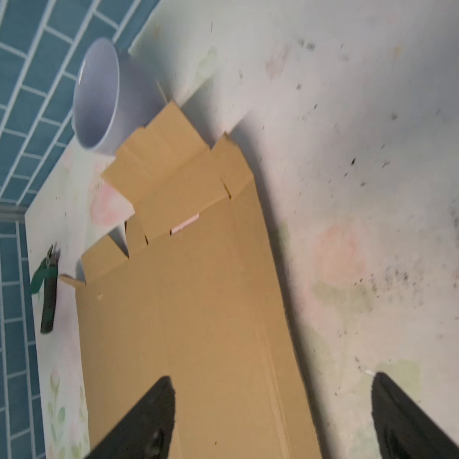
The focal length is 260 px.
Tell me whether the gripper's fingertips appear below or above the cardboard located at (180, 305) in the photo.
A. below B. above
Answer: A
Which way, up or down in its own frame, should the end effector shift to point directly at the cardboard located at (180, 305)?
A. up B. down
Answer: B
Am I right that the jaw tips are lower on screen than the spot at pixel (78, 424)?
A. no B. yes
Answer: A
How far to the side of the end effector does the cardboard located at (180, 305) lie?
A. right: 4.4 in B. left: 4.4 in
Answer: B
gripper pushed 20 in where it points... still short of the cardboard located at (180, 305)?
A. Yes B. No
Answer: B
